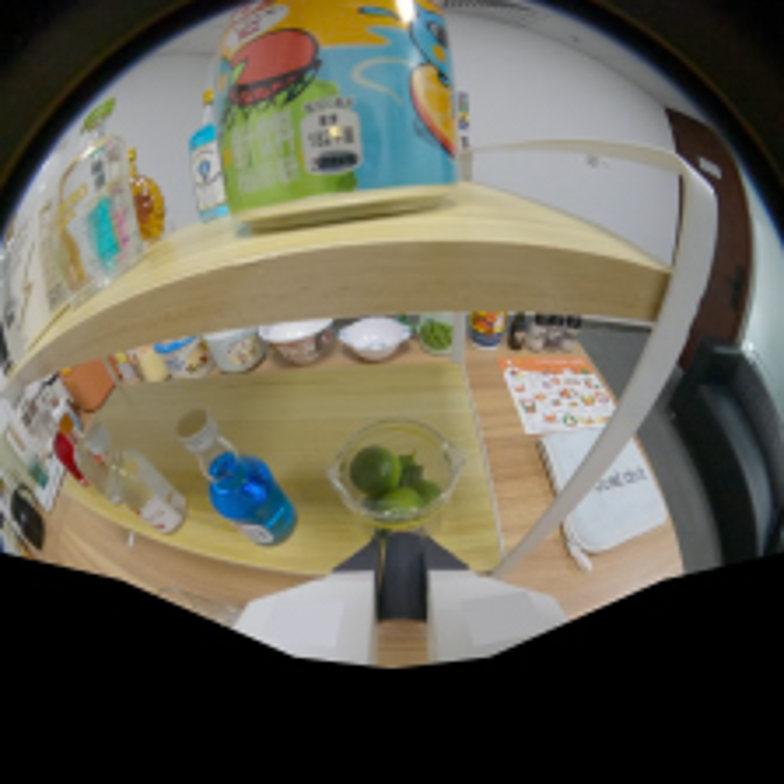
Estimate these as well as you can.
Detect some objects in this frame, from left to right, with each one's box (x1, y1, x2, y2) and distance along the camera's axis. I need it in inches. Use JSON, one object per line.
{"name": "wooden shelf", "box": [7, 182, 668, 388], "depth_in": 1.4}
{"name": "wooden shelf", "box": [66, 360, 500, 574], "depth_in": 9.8}
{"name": "clear glass bottle", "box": [178, 410, 298, 546], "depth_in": 5.3}
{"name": "white bowl", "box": [259, 318, 332, 364], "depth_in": 19.2}
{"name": "white bowl", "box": [340, 318, 410, 360], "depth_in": 22.6}
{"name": "colorful snack can", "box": [469, 312, 508, 350], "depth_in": 20.9}
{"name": "orange sticker sheet", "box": [500, 357, 616, 434], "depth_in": 18.8}
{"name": "clear glass bottle", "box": [560, 315, 581, 350], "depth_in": 20.7}

